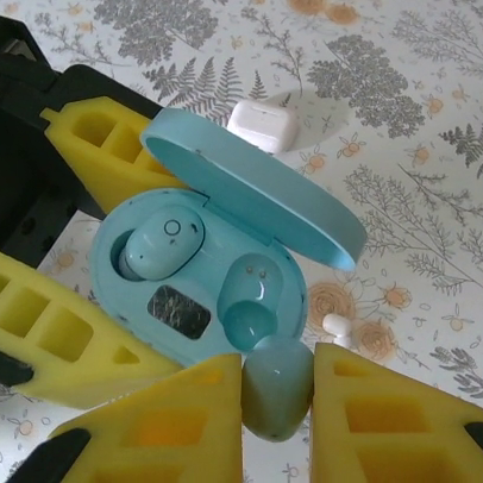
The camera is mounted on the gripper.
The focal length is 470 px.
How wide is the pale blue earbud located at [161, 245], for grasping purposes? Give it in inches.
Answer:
I'd put it at 0.6 inches.
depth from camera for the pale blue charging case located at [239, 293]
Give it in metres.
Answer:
Roughly 0.122 metres from the viewpoint.
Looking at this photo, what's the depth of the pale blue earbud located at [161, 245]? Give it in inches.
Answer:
The depth is 4.5 inches.
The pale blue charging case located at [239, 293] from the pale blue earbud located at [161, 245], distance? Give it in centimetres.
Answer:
About 2.4 centimetres apart.
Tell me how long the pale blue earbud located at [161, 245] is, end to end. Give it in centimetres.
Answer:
About 2.4 centimetres.
